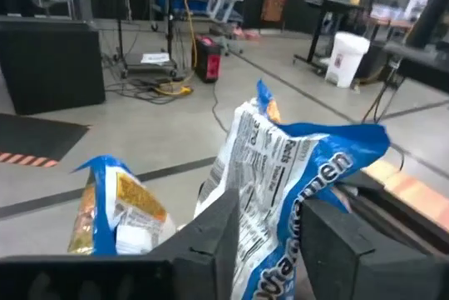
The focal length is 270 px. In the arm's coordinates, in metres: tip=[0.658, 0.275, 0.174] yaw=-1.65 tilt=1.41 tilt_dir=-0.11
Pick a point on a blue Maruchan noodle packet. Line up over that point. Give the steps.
Blue Maruchan noodle packet: at (282, 162)
Where the gripper would land: (267, 199)
Gap right in the image ≈ 0.003 m
Gap up in the image ≈ 0.004 m
Image right, in the arm's axes = (cos(yaw), sin(yaw)) = (cos(-1.65), sin(-1.65)) = (-0.079, -0.997)
Image up, in the arm's axes = (-sin(yaw), cos(yaw)) = (0.997, -0.079)
Move = gap right · image right + gap up · image up = 0.003 · (-0.079, -0.997) + 0.004 · (0.997, -0.079) = (0.004, -0.003) m
Goal = tip + move = (0.658, 0.275) + (0.004, -0.003) = (0.662, 0.272) m
Distance to move = √(0.004² + (-0.003)²) = 0.005 m
Lined up to begin with (within 0.02 m)? 0.005 < 0.02, so yes
